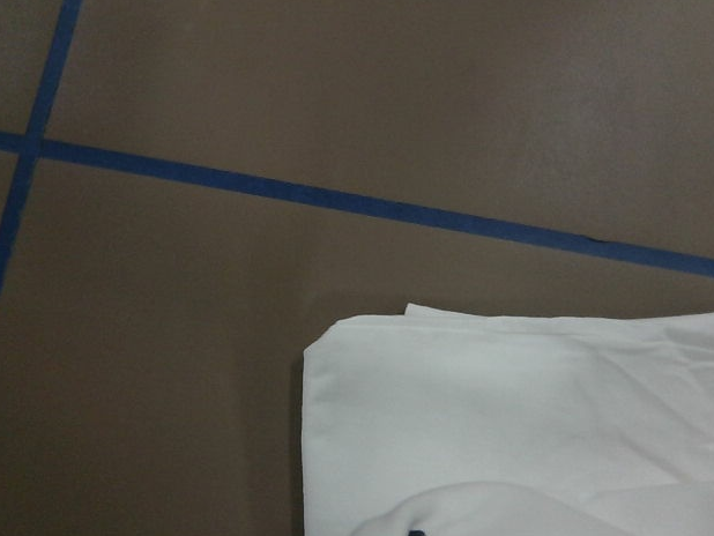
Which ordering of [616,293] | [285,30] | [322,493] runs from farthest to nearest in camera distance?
[285,30]
[616,293]
[322,493]

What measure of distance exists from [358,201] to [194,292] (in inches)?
3.85

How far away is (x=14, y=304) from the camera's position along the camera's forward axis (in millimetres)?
271

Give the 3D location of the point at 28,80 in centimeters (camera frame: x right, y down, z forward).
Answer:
(-18.0, -10.3, 29.4)

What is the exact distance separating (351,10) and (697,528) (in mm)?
327

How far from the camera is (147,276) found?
0.276 metres

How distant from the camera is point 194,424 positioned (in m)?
0.266

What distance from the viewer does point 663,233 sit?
0.294 m

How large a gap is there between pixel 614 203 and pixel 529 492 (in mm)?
160

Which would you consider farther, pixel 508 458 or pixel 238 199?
pixel 238 199

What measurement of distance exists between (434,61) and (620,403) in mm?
209

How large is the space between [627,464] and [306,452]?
0.160 metres

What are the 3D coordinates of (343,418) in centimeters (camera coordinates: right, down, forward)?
(-0.7, 7.5, 26.5)

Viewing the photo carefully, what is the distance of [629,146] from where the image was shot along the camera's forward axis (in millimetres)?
302

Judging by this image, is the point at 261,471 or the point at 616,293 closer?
the point at 261,471

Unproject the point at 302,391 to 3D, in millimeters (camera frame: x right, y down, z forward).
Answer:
(-28, 62, 269)

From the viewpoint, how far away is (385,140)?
296 mm

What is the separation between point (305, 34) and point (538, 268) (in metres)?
0.183

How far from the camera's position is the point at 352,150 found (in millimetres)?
294

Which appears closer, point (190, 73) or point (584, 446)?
point (584, 446)

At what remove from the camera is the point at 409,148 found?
0.296 m

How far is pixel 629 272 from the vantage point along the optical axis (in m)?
0.288

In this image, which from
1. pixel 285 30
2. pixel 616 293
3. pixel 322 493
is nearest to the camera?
pixel 322 493
